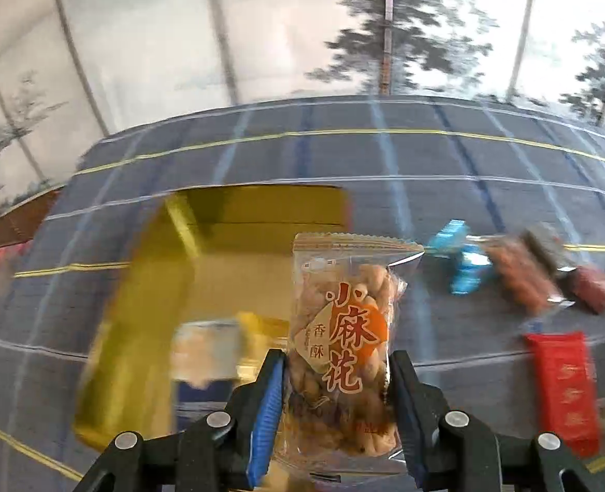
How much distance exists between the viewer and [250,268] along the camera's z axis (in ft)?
0.926

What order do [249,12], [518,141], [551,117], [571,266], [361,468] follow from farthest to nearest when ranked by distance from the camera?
[249,12], [551,117], [518,141], [571,266], [361,468]

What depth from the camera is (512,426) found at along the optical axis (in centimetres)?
16.1

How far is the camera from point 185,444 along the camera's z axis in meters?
0.063

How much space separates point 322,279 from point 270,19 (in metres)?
0.947

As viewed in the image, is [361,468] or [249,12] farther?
[249,12]

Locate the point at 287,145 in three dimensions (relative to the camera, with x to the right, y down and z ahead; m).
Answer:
(-0.022, -0.135, 0.414)

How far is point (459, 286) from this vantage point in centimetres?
23.5

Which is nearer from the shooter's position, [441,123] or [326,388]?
[326,388]

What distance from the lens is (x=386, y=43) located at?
30.96 inches

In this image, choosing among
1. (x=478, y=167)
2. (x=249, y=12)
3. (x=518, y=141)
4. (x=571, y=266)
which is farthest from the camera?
(x=249, y=12)

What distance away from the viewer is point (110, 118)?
0.931 meters

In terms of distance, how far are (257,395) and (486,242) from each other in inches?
10.16

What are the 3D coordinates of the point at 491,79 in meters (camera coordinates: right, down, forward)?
(0.630, -0.605, 0.862)

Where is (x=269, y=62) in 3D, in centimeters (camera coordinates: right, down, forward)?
(-11.7, -57.3, 87.8)

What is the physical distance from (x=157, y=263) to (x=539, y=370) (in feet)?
1.109

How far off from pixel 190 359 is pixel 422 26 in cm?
99.7

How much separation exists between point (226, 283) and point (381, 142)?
269 mm

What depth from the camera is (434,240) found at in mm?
254

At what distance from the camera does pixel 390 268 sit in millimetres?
116

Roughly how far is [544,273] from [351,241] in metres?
0.210

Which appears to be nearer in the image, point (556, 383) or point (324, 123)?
point (556, 383)

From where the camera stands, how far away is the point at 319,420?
9.0 cm
